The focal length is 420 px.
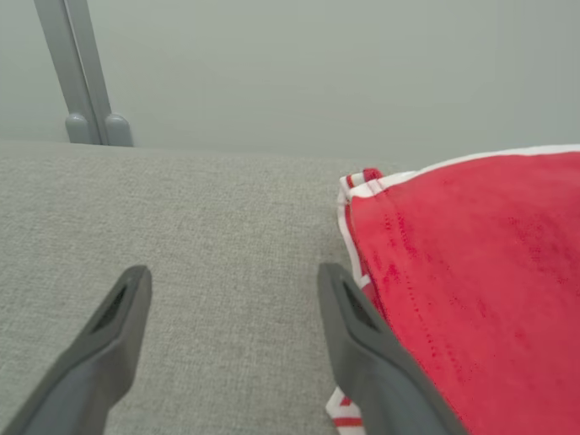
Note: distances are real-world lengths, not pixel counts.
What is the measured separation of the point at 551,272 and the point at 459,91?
0.521 meters

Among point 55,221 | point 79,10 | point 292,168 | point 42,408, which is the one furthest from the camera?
point 79,10

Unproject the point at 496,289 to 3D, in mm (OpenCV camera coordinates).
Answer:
(68, 25, 151)

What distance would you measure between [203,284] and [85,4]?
51.7 centimetres

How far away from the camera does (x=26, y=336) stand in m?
0.176

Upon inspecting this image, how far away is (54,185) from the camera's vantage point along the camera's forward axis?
27.7 cm

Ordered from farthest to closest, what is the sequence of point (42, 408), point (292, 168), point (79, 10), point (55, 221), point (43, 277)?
point (79, 10) > point (292, 168) > point (55, 221) > point (43, 277) > point (42, 408)

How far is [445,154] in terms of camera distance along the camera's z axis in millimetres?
681

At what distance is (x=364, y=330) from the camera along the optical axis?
0.291 ft

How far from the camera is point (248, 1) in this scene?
1.789 feet

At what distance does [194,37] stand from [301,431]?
0.544m

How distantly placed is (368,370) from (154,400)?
118 millimetres

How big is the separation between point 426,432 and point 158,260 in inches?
7.26

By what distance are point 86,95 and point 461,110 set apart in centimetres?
55.6

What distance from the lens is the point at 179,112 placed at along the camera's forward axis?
0.640 metres

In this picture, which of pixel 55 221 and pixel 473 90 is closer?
pixel 55 221

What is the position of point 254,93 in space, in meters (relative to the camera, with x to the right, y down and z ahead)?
(-0.054, -0.180, 0.622)

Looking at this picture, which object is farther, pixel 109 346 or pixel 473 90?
pixel 473 90

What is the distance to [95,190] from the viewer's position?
27.8cm

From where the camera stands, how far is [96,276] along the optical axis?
21.0cm

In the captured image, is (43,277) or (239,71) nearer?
(43,277)

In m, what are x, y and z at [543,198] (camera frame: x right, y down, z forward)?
(0.093, -0.007, 0.172)

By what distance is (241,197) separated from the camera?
0.283 m
